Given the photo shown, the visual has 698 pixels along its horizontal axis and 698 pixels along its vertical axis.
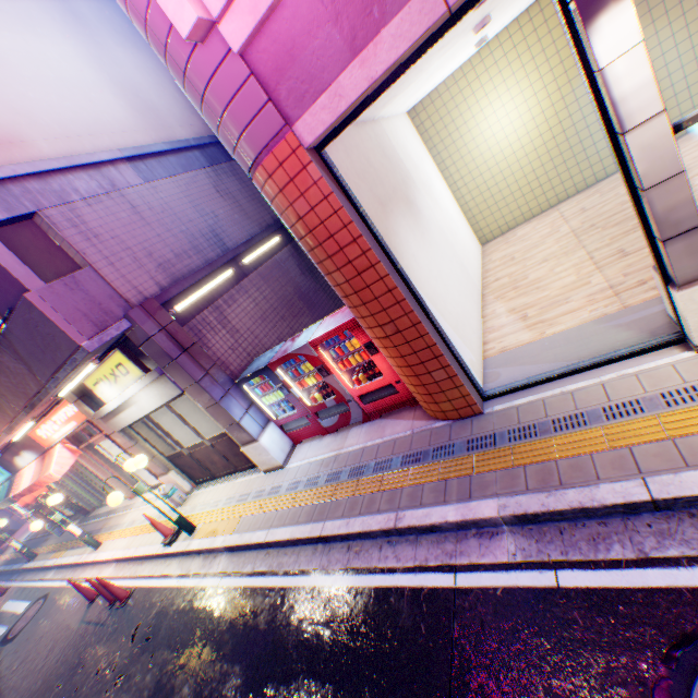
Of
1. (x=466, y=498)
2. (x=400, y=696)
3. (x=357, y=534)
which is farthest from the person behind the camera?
(x=357, y=534)

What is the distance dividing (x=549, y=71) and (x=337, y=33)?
7992 millimetres

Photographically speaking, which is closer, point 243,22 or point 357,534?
point 243,22

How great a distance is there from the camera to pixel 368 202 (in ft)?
15.8

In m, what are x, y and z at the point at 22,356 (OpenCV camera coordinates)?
(-6.08, 0.13, 6.49)

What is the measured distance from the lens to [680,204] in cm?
325

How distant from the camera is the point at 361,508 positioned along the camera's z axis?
5219 millimetres

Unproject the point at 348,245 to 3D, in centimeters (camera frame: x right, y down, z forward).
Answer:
(-1, -128, 433)

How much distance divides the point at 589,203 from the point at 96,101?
1168 centimetres

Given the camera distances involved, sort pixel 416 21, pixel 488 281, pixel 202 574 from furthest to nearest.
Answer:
pixel 488 281 → pixel 202 574 → pixel 416 21

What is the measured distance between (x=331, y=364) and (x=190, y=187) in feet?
20.6

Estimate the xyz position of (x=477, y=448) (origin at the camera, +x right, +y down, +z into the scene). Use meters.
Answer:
(1.74, 1.36, 4.75)

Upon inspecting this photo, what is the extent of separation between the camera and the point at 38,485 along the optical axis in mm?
11750

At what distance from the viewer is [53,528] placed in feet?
50.3

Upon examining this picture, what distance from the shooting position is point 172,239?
7871 millimetres

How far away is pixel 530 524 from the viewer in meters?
3.74

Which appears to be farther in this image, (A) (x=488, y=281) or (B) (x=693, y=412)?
(A) (x=488, y=281)

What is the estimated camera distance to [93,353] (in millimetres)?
6168

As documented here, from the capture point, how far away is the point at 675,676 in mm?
2396

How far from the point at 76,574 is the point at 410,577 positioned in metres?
12.5

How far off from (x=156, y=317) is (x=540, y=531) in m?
6.97

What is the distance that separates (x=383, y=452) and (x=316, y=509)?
1469mm

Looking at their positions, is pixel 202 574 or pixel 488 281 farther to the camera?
pixel 488 281
